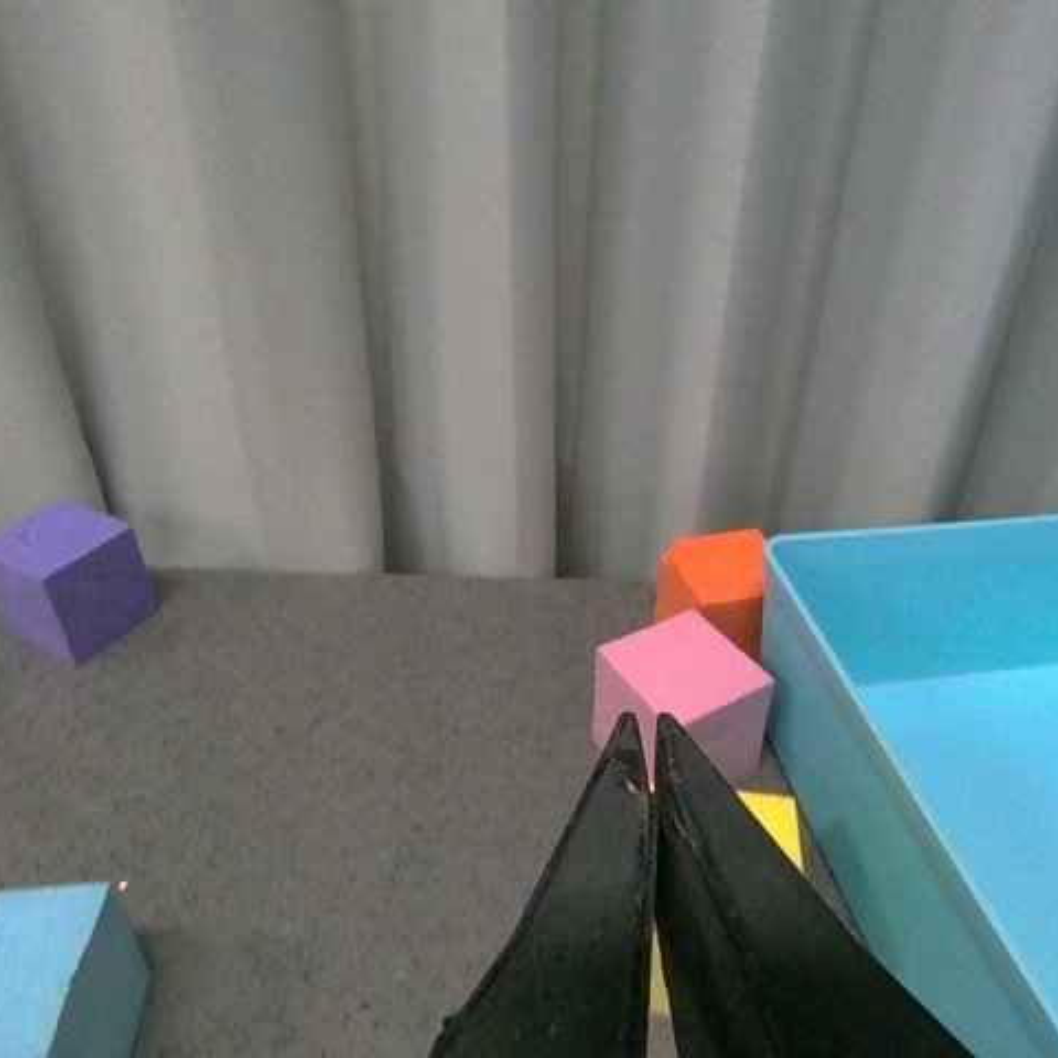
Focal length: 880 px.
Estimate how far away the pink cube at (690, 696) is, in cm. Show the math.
Actual size ≈ 8.0 cm
Edges: (594, 696), (770, 696)
Apparent size = 770 - 594 = 176 px
Depth = focal length · actual size / apparent size = 880 · 8.0 / 176 = 40.0 cm
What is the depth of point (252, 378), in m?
0.485
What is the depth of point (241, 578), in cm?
55.8
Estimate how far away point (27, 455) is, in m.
0.511
